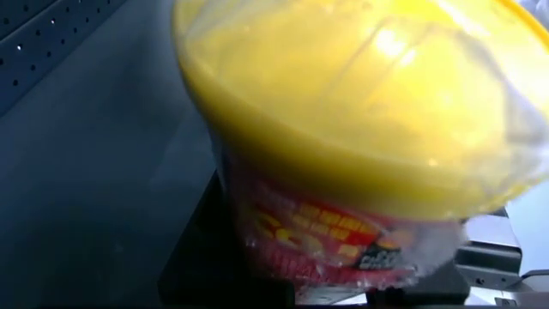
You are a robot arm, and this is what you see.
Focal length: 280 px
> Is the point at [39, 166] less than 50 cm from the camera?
yes
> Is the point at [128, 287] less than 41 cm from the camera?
yes
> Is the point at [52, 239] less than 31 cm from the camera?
yes
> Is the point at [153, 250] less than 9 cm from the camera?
no
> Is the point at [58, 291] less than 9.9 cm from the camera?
no
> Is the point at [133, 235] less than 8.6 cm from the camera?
no
